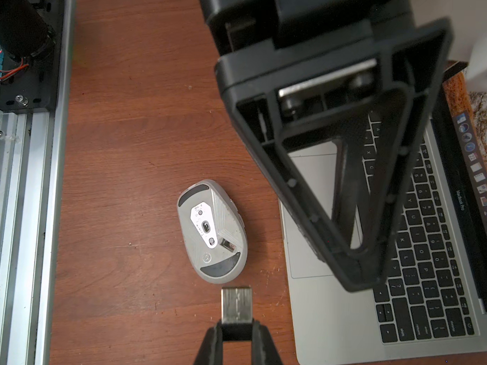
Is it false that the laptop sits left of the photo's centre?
Yes.

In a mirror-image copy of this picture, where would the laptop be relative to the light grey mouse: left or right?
Left.

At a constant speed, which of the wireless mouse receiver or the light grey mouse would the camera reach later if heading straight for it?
The light grey mouse.

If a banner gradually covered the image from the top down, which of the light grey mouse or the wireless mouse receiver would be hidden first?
The light grey mouse.

